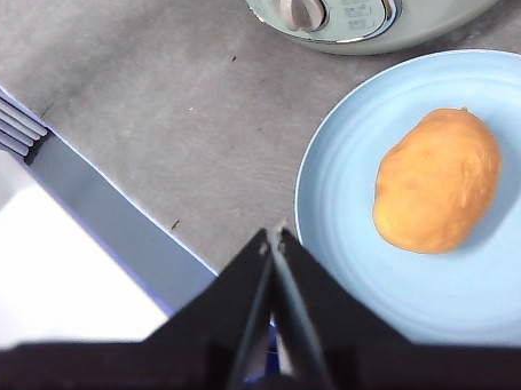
Is the width of the orange-brown potato @ (436, 178) smaller than 2 inches?
a. No b. Yes
a

Which side of the image should the orange-brown potato @ (436, 178) move toward to become horizontally centred?
a. right b. left
b

